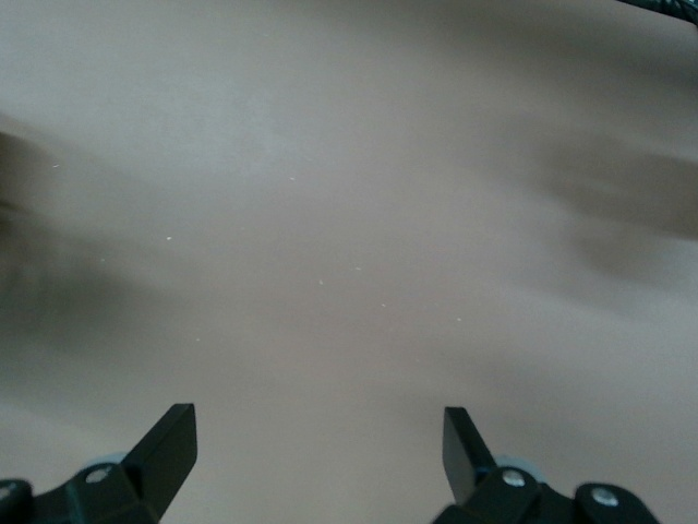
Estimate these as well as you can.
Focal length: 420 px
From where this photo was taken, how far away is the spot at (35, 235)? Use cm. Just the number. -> 59.7
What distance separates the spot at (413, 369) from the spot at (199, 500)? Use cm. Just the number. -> 37.8
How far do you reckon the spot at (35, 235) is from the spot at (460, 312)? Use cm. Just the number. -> 60.9
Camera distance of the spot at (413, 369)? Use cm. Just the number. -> 58.2
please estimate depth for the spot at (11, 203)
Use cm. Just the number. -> 59.4
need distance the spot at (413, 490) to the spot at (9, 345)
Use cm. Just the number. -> 62.9
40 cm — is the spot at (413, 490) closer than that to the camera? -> nope
